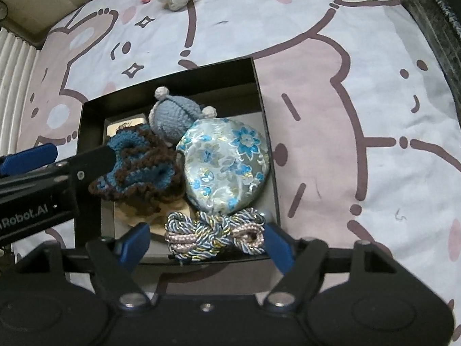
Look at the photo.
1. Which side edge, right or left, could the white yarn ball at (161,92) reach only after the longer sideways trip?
Right.
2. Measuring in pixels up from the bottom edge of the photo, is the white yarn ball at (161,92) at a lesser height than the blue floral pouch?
No.
